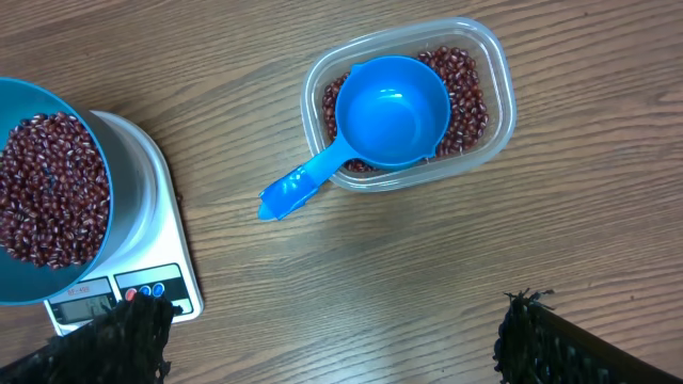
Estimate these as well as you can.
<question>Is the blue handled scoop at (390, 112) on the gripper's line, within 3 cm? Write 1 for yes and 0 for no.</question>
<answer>0</answer>
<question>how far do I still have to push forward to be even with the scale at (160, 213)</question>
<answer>Counting only the direction the gripper points, the scale at (160, 213) is ahead of the jaw tips by 21.6 cm.</answer>
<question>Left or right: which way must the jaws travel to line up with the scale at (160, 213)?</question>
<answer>Horizontally, the scale at (160, 213) is offset from the gripper to the left.</answer>
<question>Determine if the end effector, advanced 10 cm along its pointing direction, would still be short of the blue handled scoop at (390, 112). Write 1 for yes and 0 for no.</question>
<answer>1</answer>
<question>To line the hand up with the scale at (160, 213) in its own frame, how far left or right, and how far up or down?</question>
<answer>To center the scale at (160, 213) on the tool axis, the gripper moves 17.1 cm left and 8.6 cm down.</answer>
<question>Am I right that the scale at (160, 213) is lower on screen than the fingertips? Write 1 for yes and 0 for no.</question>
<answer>0.</answer>
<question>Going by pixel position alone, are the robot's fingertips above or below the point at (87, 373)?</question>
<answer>In the photo, the robot's fingertips are above the point at (87, 373).</answer>
